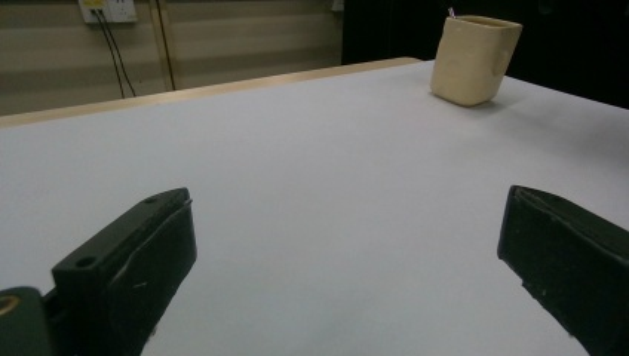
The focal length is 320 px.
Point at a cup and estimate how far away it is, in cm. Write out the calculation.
Pixel: (479, 39)
Endpoints: (437, 50), (506, 68)
Apparent size = √((506 - 437)² + (68 - 50)²) = 71 px
Physical size ≈ 9.8 cm
Distance from the camera = focal length × physical size / apparent size = 320 × 9.8 / 71 = 44.2 cm
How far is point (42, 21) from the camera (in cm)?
108.9
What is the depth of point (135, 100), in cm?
47.0
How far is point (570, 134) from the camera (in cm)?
41.0
